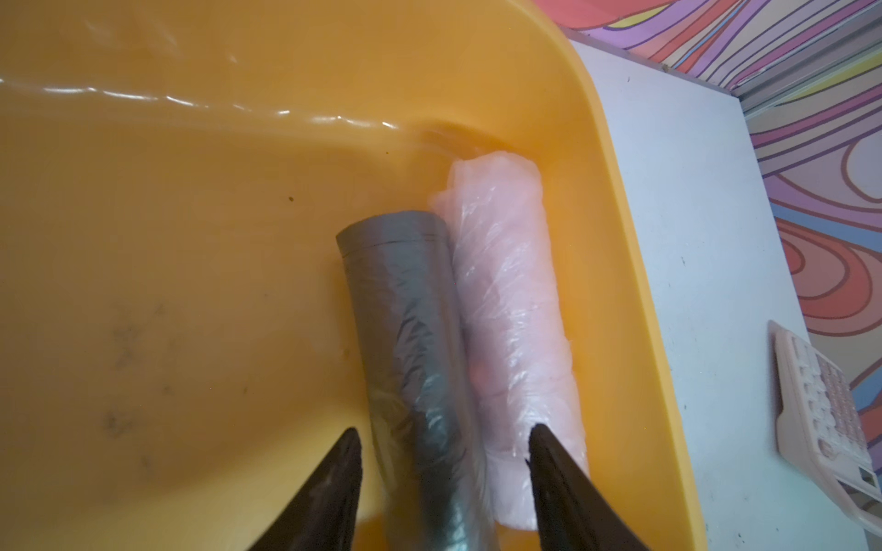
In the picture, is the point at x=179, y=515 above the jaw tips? No.
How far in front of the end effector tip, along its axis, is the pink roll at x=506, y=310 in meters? About 0.045 metres, forward only.
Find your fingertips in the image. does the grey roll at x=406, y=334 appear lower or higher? The grey roll at x=406, y=334 is higher in the image.
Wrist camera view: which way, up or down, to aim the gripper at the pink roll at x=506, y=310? Move the hand up.
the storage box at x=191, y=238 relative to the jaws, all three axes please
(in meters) 0.097 metres left, 0.045 metres up and 0.049 metres forward in the gripper frame.
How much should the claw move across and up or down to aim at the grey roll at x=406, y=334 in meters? Roughly 0.013 metres left and 0.019 metres up.
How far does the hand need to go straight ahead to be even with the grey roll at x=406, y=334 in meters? Around 0.026 metres forward.
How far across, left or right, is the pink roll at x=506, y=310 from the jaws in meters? It comes to 0.027 metres right.
